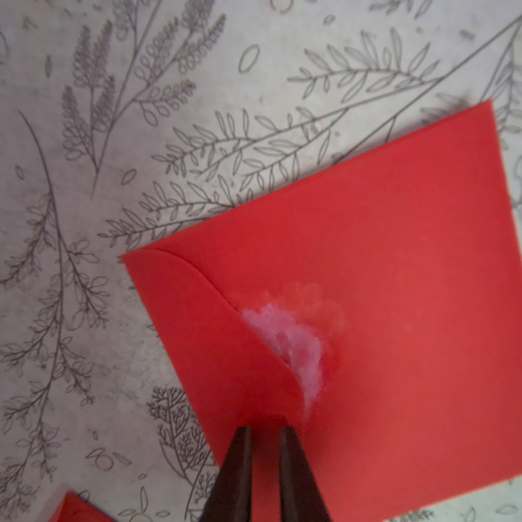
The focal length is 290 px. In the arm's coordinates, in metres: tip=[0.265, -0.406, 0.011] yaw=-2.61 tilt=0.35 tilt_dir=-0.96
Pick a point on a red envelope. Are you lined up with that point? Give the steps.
Red envelope: at (371, 259)
Going straight down, the gripper lands at: (272, 435)
Gap right in the image ~ 0.029 m
Gap up in the image ~ 0.054 m
Image right, in the arm's axes = (cos(yaw), sin(yaw)) = (cos(-2.61), sin(-2.61)) = (-0.862, -0.507)
Image up, in the arm's axes = (-sin(yaw), cos(yaw)) = (0.507, -0.862)
Move = gap right * image right + gap up * image up = 0.029 * (-0.862, -0.507) + 0.054 * (0.507, -0.862) = (0.002, -0.061) m
Goal = tip + move = (0.265, -0.406) + (0.002, -0.061) = (0.267, -0.467) m
Length of the move = sqrt(0.002**2 + (-0.061)**2) = 0.061 m
Lined up (within 0.02 m)? 0.061 >= 0.02, so no
